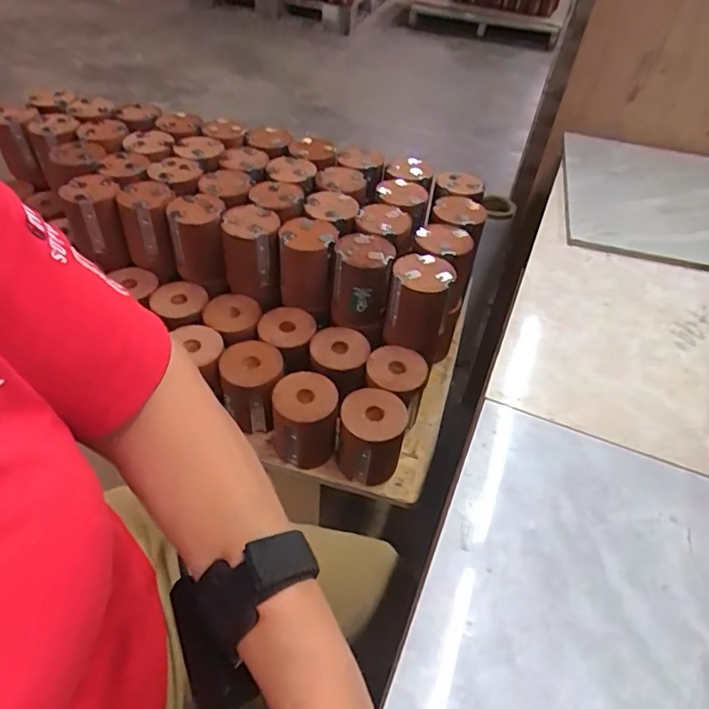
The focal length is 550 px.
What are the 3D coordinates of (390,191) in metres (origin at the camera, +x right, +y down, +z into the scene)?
(0.053, -0.240, 0.813)

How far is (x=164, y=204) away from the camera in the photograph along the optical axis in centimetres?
75.6

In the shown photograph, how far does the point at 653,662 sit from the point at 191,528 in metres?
0.29

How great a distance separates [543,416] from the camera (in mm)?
463

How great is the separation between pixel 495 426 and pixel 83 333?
1.039 ft

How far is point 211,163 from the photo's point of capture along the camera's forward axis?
2.804 feet

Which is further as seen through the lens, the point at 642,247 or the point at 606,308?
the point at 642,247

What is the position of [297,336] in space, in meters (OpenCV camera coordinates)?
(-0.077, -0.024, 0.751)

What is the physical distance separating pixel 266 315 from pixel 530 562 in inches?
19.64

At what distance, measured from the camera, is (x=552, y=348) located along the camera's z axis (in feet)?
1.71

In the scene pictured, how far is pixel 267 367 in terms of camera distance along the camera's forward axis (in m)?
0.70

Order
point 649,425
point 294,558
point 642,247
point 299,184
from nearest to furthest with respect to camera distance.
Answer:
point 294,558
point 649,425
point 642,247
point 299,184

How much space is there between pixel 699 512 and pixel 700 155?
0.66 metres

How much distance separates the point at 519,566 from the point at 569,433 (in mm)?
133

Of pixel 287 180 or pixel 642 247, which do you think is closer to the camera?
pixel 642 247

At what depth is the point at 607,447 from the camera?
446 millimetres

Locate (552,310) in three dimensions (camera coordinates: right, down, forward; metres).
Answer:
(0.204, -0.045, 0.568)

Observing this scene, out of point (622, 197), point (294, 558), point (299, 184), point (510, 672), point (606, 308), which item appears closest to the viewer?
point (294, 558)

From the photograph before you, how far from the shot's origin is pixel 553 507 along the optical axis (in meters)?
0.40

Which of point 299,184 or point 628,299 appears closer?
point 628,299

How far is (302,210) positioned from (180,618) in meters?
0.59

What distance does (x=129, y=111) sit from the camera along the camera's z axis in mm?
955

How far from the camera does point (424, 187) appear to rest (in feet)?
2.74
